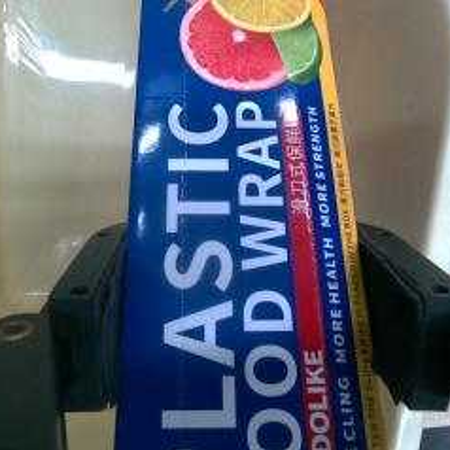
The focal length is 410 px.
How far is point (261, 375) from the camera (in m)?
0.08
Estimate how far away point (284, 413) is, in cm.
7.8
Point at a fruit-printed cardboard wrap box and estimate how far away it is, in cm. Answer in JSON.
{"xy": [250, 380], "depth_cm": 8.0}
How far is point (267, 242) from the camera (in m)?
0.09
